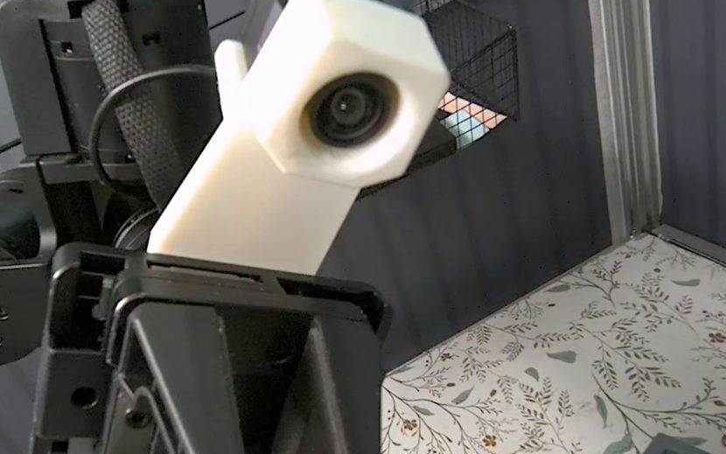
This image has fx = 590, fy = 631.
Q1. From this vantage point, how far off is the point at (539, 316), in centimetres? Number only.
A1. 74.3

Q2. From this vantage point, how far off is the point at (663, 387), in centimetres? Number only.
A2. 60.6

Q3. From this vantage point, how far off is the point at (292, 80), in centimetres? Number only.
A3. 11.7

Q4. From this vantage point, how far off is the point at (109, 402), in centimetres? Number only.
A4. 14.2

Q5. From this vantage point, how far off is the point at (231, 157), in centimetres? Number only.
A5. 13.5

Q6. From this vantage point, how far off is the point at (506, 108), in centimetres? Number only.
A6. 56.6

